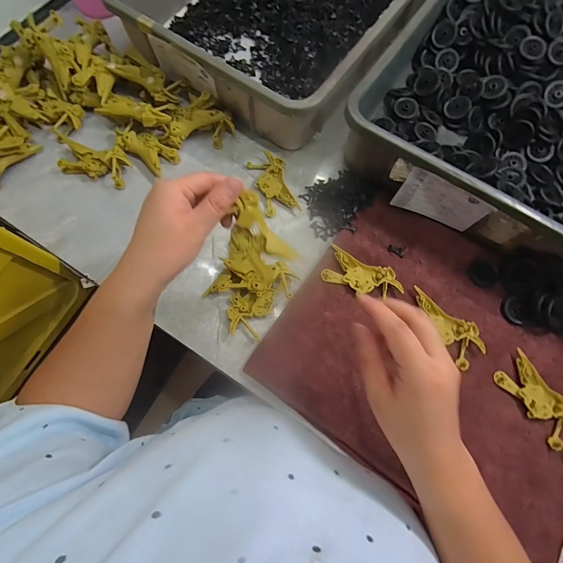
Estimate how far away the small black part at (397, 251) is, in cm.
42.3
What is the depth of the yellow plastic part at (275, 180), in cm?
44.9
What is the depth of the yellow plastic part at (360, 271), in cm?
40.7
